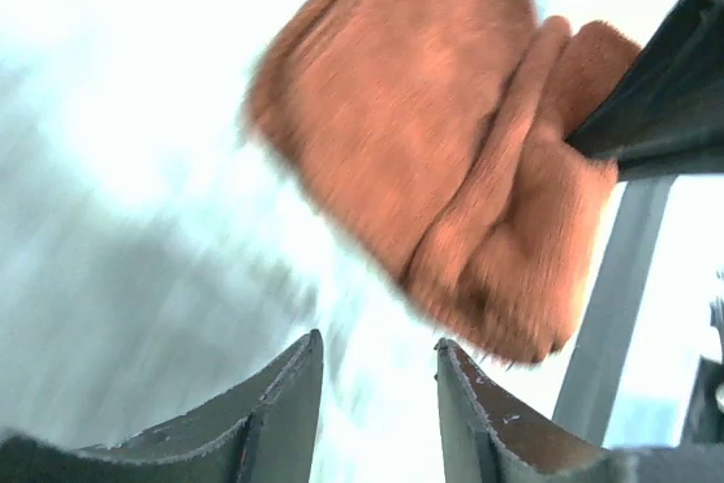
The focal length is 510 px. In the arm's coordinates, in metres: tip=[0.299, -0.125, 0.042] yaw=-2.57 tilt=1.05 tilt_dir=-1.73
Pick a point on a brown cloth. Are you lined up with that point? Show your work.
Brown cloth: at (418, 96)
Spot straight below the gripper: (303, 327)
Offset right in the image ≈ 0.051 m
Offset up in the image ≈ 0.081 m
Image right, in the arm's axes = (cos(yaw), sin(yaw)) = (cos(-2.57), sin(-2.57)) = (-0.841, -0.541)
Image up, in the arm's axes = (-sin(yaw), cos(yaw)) = (0.541, -0.841)
Move = offset right * image right + offset up * image up = 0.051 * (-0.841, -0.541) + 0.081 * (0.541, -0.841) = (0.001, -0.096) m
Target = tip + move = (0.299, -0.125) + (0.001, -0.096) = (0.300, -0.221) m
Distance to move = sqrt(0.001^2 + (-0.096)^2) = 0.096 m
Lined up (within 0.02 m)? 0.096 >= 0.02, so no
